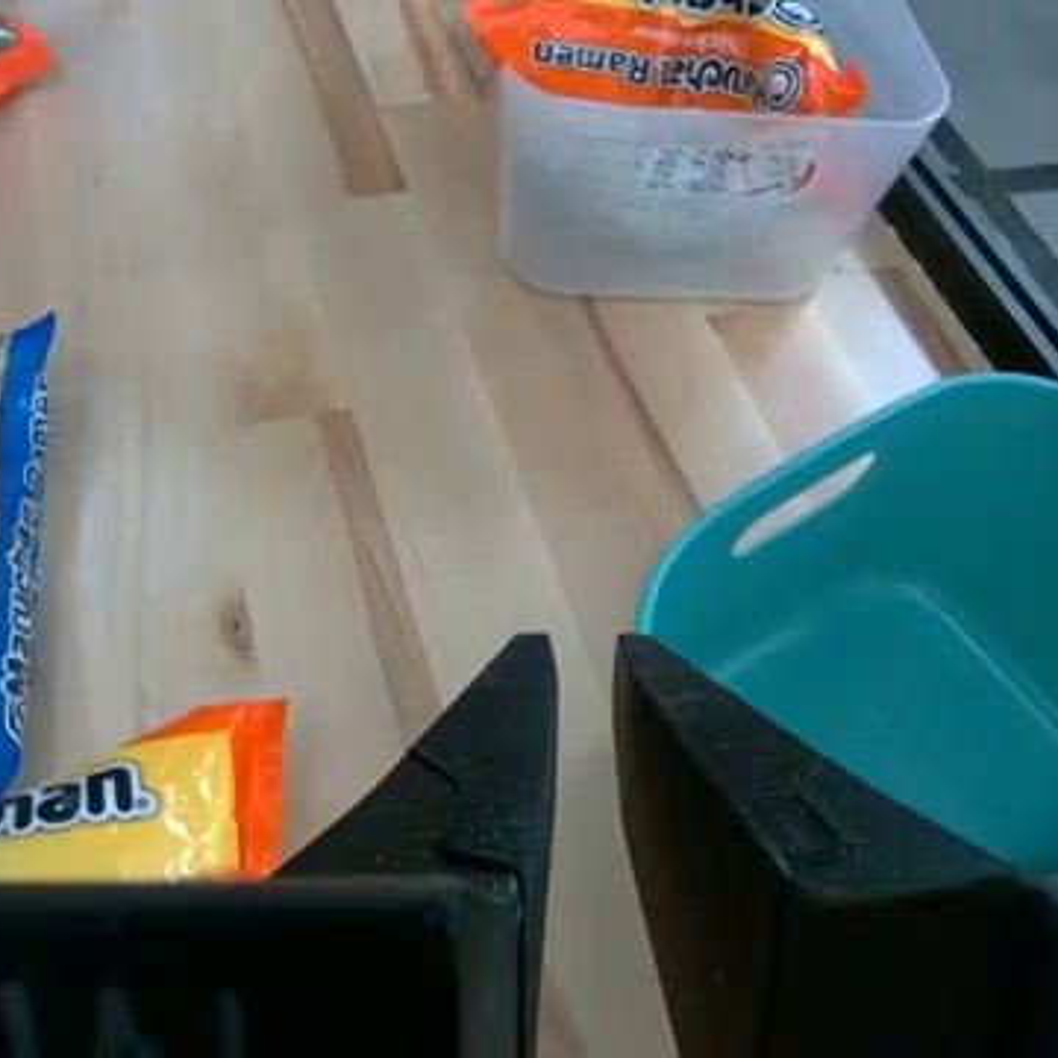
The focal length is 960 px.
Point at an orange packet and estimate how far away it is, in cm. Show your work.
Pixel: (736, 57)
Edge pixels: (492, 57), (836, 57)
Size in pixels = 836 - 492 = 344 px
Real size: about 10.0 cm
Distance from the camera = focal length * real size / size in pixels = 960 * 10.0 / 344 = 27.9 cm
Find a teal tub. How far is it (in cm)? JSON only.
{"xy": [977, 598], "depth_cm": 26.9}
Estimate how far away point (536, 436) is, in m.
0.306
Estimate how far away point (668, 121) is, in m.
0.280
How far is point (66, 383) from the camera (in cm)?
29.8
